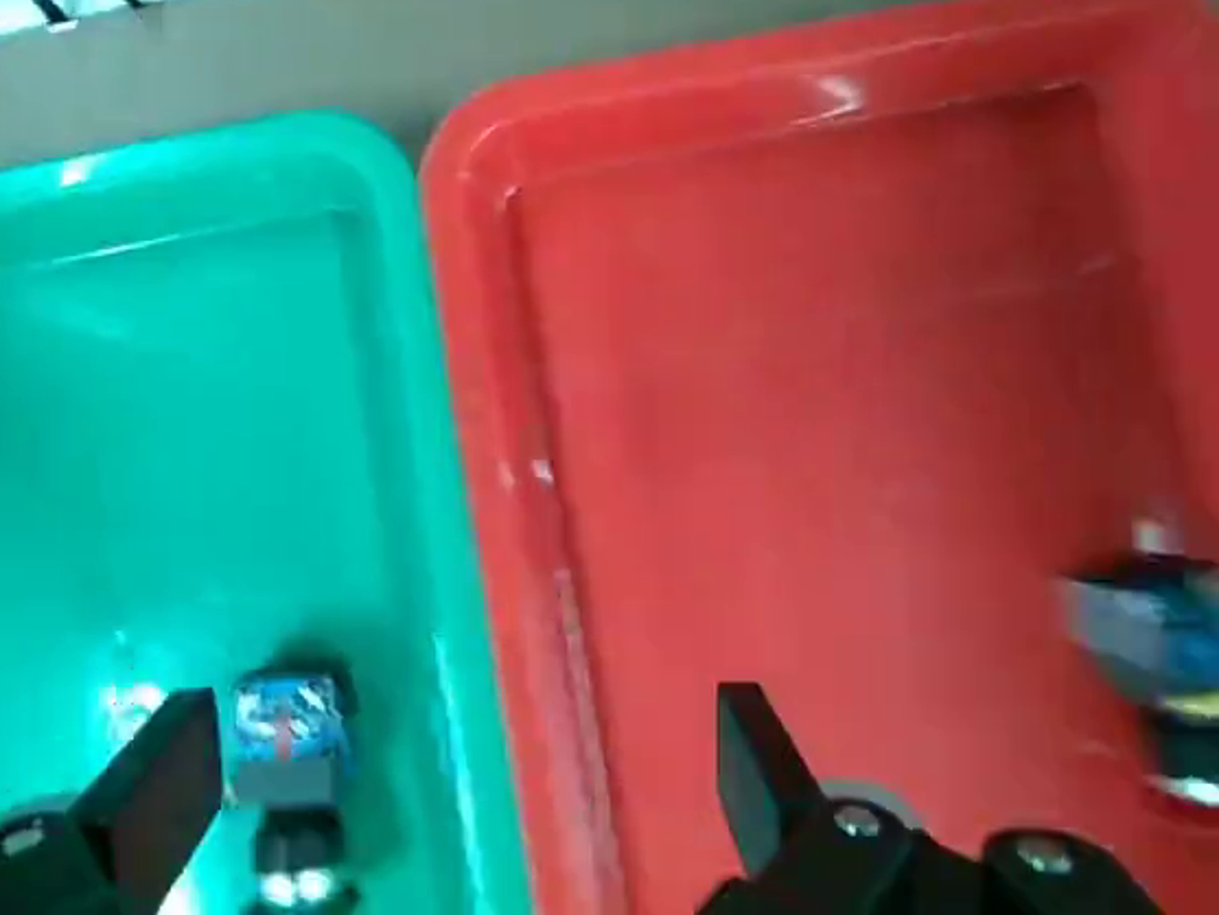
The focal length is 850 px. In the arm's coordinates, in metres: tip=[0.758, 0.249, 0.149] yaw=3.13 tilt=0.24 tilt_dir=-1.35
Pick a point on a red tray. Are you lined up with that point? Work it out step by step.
Red tray: at (848, 368)
Where the gripper would land: (516, 611)
Error right in the image ≈ 0.113 m
Error up in the image ≈ 0.078 m
Image right, in the arm's axes = (cos(yaw), sin(yaw)) = (cos(3.13), sin(3.13)) = (-1.000, 0.012)
Image up, in the arm's axes = (-sin(yaw), cos(yaw)) = (-0.012, -1.000)
Move = error right · image right + error up · image up = 0.113 · (-1.000, 0.012) + 0.078 · (-0.012, -1.000) = (-0.114, -0.077) m
Goal = tip + move = (0.758, 0.249) + (-0.114, -0.077) = (0.644, 0.172) m
Length of the move = √((-0.114)² + (-0.077)²) = 0.138 m
Lined up (within 0.02 m)? 0.138 ≥ 0.02, so no
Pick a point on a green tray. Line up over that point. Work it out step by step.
Green tray: at (84, 414)
Where the gripper would land: (516, 611)
Error right in the image ≈ -0.159 m
Error up in the image ≈ 0.066 m
Image right, in the arm's axes = (cos(yaw), sin(yaw)) = (cos(3.13), sin(3.13)) = (-1.000, 0.012)
Image up, in the arm's axes = (-sin(yaw), cos(yaw)) = (-0.012, -1.000)
Move = error right · image right + error up · image up = -0.159 · (-1.000, 0.012) + 0.066 · (-0.012, -1.000) = (0.158, -0.068) m
Goal = tip + move = (0.758, 0.249) + (0.158, -0.068) = (0.916, 0.181) m
Length of the move = √(0.158² + (-0.068)²) = 0.172 m
Lined up already (within 0.02 m)? 0.172 ≥ 0.02, so no
